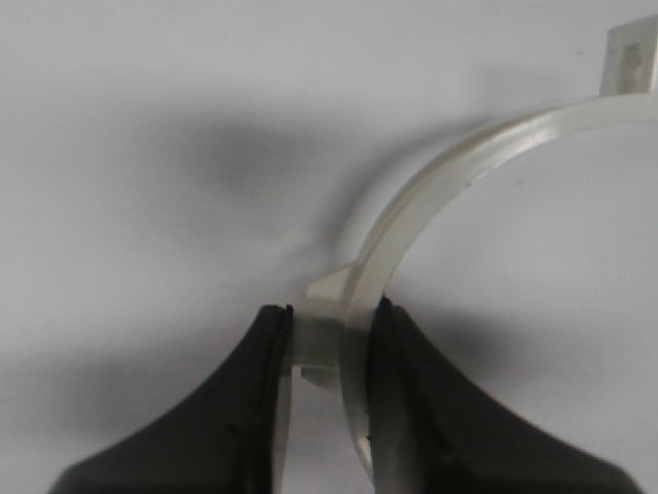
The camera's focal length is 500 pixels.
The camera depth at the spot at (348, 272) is 5 inches.
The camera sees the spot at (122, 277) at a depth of 6 inches.
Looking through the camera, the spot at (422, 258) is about 7 inches away.
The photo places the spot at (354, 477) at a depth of 7 inches.
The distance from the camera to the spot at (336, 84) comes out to 6 inches.
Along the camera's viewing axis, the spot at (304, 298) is 5 inches out.
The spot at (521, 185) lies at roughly 7 inches from the camera.
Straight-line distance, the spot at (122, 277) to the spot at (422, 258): 4 inches.
